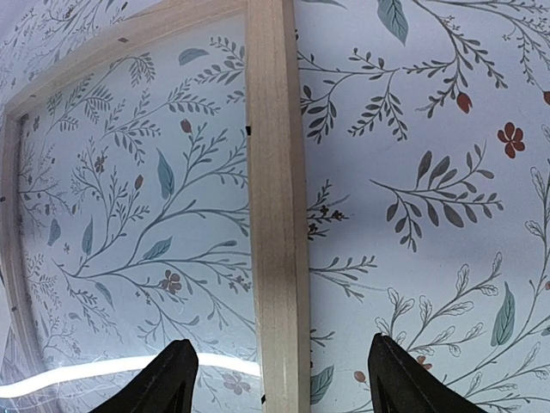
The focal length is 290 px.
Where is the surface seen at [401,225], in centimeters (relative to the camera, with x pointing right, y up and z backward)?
(5.9, -1.0, -13.0)

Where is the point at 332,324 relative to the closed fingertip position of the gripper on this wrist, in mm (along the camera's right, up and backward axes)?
(27, -9, -47)

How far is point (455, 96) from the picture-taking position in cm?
12.0

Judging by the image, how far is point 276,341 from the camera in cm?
12.5

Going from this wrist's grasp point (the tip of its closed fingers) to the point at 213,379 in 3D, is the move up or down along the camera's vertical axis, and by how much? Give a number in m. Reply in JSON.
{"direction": "down", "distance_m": 0.060}

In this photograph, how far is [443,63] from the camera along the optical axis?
0.395 ft

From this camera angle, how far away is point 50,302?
0.226 meters

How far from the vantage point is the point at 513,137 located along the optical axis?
0.361 feet

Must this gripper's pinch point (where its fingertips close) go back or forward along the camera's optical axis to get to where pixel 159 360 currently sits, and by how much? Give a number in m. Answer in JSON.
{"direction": "back", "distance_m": 0.018}

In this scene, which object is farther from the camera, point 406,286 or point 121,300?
point 121,300

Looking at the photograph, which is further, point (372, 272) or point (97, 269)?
point (97, 269)

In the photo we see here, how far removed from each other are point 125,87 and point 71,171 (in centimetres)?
8.8

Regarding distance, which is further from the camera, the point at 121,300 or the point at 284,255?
the point at 121,300

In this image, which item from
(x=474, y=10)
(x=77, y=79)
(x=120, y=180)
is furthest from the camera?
(x=77, y=79)

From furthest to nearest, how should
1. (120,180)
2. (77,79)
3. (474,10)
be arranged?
(77,79) → (120,180) → (474,10)

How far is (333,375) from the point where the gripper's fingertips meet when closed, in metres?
0.069

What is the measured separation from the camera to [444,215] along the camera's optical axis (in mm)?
123

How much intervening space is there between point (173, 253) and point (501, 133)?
0.194 m

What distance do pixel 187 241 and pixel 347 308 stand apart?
0.097 metres

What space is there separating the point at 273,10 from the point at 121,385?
0.290 m

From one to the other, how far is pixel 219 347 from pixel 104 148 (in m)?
0.162

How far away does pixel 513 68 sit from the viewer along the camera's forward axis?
10.7 cm

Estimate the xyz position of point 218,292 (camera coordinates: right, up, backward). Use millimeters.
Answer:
(-33, -50, -160)

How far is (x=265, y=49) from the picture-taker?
0.123 metres

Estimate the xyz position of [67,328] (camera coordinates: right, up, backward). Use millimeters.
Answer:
(-203, -120, -217)

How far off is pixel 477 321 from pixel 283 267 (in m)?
0.104

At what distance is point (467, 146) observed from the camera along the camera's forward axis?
0.118 meters
